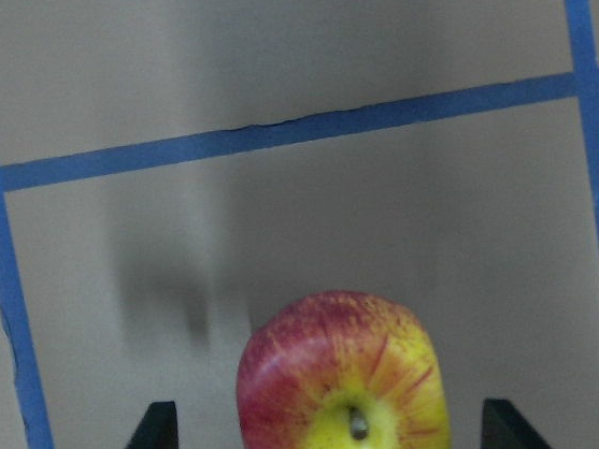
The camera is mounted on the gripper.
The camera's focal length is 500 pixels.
- how much sideways and how much vertical for the gripper to target the apple
(Unit: cm) Round it. Just the number. Count right and down as positive.
= 0, -1
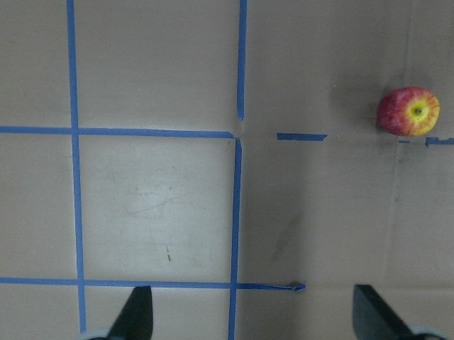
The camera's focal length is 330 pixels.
- how much sideways and how much vertical for the gripper to target the apple
(Unit: cm) Round it. Just the number. Count right and down as positive.
= 22, -11
